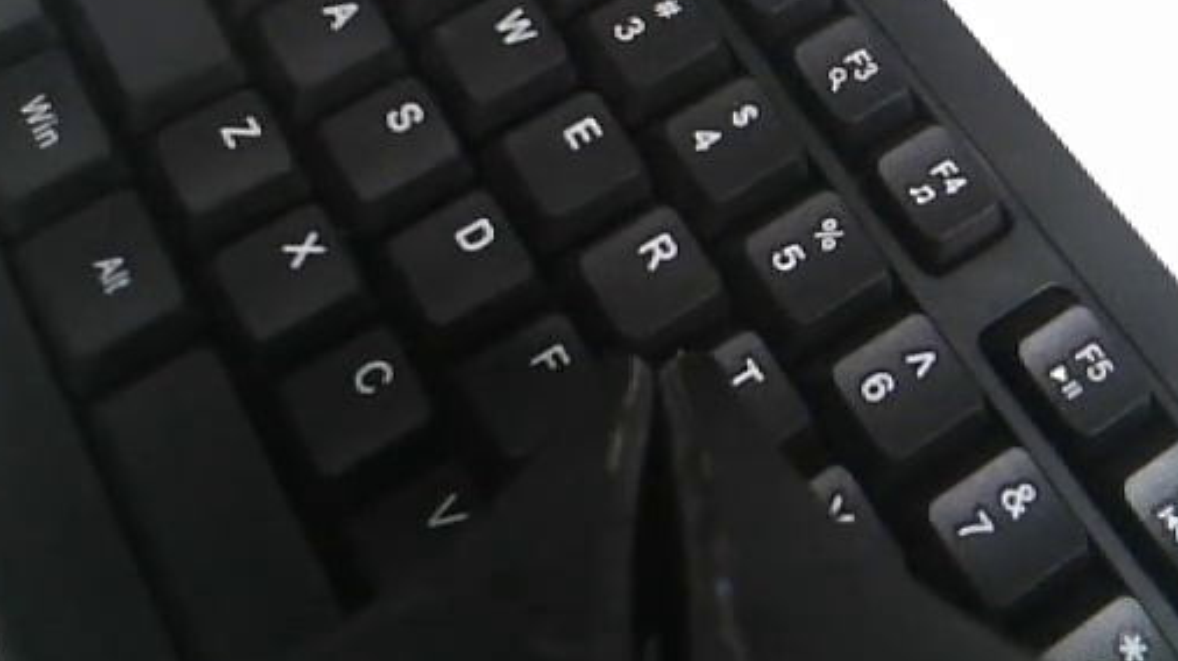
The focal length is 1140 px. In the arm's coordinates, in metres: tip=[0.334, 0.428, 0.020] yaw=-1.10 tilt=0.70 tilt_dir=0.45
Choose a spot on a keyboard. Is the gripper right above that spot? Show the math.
Keyboard: pixel (478, 54)
Spot straight below the gripper: (647, 507)
Gap right in the picture: about -0.024 m
Gap up in the picture: about 0.057 m
Picture right, in the arm's axes = (cos(yaw), sin(yaw)) = (cos(-1.10), sin(-1.10)) = (0.454, -0.891)
Picture up, in the arm's axes = (-sin(yaw), cos(yaw)) = (0.891, 0.454)
Move = gap right * picture right + gap up * picture up = -0.024 * (0.454, -0.891) + 0.057 * (0.891, 0.454) = (0.040, 0.047) m
Goal = tip + move = (0.334, 0.428) + (0.040, 0.047) = (0.374, 0.475) m
Distance to move = sqrt(0.040^2 + 0.047^2) = 0.062 m
Lined up (within 0.02 m)? 0.062 >= 0.02, so no
